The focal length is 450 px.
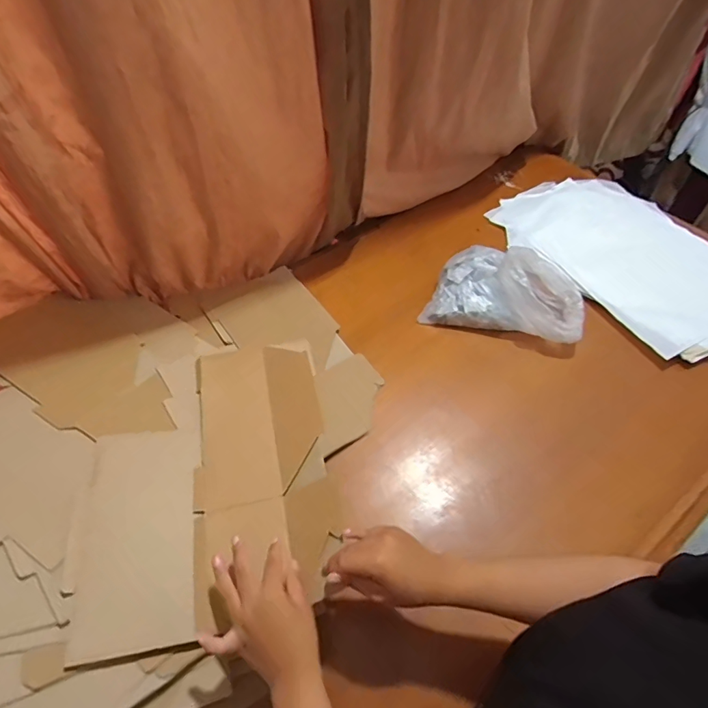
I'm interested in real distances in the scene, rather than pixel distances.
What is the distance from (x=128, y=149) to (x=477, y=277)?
58.2 centimetres

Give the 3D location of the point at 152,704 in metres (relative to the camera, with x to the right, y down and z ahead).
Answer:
(-0.213, 0.371, 0.481)

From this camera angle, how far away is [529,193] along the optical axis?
3.507ft

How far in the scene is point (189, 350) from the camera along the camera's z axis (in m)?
0.767

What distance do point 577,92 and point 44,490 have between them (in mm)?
1319

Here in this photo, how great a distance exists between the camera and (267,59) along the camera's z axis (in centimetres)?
61.5

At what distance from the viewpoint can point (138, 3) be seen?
0.461 m

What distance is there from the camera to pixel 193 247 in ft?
2.566

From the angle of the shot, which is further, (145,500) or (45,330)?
(45,330)

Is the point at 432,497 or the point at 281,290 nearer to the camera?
the point at 432,497

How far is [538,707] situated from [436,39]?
2.885 ft

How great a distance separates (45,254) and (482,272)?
28.55 inches

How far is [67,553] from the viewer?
0.523 meters

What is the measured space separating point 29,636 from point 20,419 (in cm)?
28.1

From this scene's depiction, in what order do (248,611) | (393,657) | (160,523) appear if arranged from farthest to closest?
(393,657) → (160,523) → (248,611)

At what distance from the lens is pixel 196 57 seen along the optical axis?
53.5 cm

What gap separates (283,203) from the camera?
2.604ft

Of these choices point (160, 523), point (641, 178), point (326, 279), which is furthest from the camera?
point (641, 178)

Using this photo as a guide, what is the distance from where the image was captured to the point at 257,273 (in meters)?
0.905

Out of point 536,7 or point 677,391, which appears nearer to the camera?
point 677,391

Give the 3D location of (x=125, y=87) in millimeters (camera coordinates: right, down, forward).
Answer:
(-263, -307, 523)

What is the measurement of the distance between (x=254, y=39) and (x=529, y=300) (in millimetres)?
558

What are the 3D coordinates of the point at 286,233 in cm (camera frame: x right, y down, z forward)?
(-12.7, -22.6, 85.3)
